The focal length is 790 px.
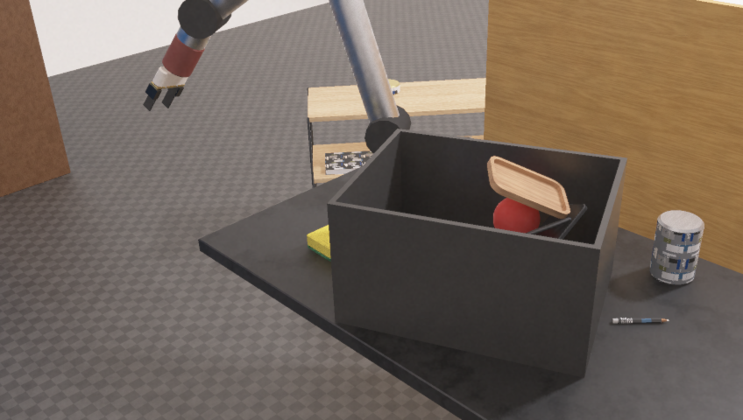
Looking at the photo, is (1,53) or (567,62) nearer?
(567,62)

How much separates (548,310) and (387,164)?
0.41m

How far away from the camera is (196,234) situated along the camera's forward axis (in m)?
3.43

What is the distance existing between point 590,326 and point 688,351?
0.658ft

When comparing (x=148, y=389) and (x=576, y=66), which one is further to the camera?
(x=148, y=389)

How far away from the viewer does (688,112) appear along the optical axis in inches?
65.95

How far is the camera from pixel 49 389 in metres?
2.58

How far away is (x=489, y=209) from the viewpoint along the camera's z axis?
1.42 m

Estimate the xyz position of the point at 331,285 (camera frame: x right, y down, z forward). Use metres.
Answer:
(-0.070, 0.133, 1.387)

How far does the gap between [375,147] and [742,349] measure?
0.77 metres

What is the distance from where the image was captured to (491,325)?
1.18 meters

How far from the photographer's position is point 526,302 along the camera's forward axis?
1.13 metres

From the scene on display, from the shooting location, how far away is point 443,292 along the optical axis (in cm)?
118.2

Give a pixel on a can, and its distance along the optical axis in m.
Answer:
[676,247], 1.314 m

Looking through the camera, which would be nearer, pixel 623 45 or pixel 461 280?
pixel 461 280

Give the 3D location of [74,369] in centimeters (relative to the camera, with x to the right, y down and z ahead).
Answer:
(-99.8, 53.6, 266.0)

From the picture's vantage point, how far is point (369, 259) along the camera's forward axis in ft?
3.96

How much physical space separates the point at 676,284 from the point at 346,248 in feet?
1.90
